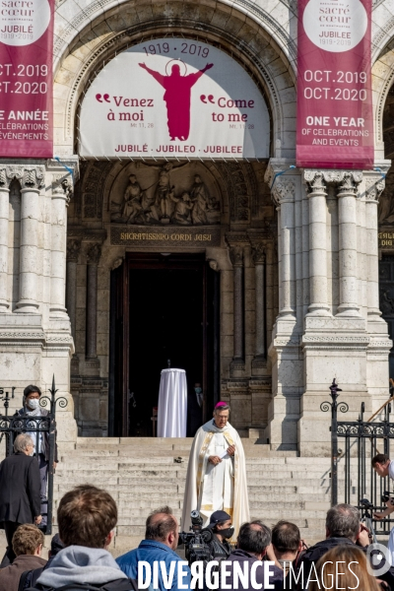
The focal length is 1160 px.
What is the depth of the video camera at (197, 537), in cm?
828.9
